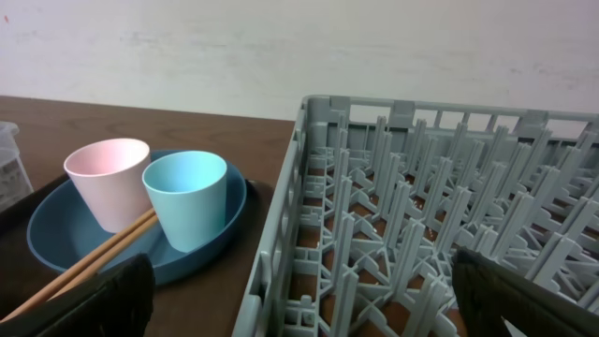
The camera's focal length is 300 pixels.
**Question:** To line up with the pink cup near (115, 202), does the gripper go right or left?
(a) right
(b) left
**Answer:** (b)

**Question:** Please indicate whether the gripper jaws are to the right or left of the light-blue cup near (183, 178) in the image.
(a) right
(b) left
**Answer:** (a)

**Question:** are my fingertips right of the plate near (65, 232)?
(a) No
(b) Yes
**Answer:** (b)

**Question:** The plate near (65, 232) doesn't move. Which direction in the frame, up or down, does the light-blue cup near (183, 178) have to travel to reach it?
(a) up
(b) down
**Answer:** (b)

